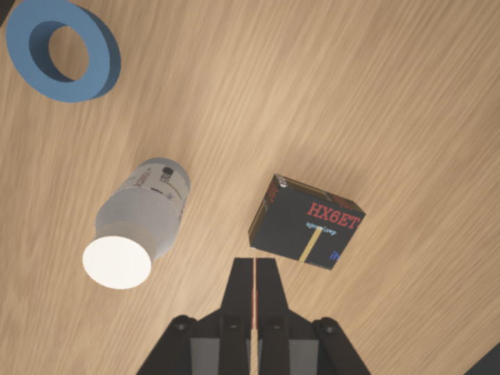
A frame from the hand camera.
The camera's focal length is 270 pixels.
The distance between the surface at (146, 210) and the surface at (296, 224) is 114 mm.
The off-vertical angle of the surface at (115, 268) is 90°.
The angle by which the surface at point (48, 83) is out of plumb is 90°.
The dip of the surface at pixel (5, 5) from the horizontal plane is 90°.
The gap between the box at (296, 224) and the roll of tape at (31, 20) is 128 mm.
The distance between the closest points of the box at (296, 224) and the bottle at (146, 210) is 58 mm.
